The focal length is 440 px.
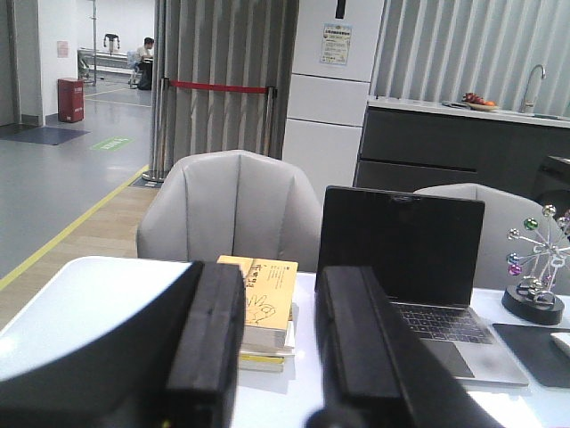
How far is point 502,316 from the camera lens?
33.17 inches

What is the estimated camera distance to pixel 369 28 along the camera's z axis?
3101 mm

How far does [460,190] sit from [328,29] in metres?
2.28

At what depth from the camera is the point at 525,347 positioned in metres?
0.75

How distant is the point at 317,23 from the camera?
3.10 m

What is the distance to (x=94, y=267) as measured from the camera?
84.6 cm

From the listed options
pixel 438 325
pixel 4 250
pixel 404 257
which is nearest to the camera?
pixel 438 325

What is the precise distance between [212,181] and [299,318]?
51.5cm

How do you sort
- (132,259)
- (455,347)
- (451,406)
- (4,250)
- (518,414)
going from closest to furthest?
(451,406), (518,414), (455,347), (132,259), (4,250)

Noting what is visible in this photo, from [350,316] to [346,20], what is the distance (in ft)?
10.74

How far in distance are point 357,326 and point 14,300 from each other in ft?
7.38

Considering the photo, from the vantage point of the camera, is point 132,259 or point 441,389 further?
point 132,259

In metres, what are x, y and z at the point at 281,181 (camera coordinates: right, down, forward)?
(-0.011, -0.034, 1.177)

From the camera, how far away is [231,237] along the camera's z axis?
1173 millimetres

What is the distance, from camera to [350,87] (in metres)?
3.22

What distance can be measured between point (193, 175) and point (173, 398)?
3.569ft

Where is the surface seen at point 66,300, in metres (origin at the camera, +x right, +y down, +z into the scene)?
(-0.364, 0.177, 0.731)

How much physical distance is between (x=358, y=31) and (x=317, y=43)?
297 mm

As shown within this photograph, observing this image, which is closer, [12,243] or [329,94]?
[12,243]

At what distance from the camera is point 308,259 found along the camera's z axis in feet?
3.61

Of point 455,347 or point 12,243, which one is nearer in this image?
point 455,347

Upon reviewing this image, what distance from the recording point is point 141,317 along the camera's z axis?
0.09 meters

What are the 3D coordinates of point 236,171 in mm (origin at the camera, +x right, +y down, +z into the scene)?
(-134, -61, 1184)
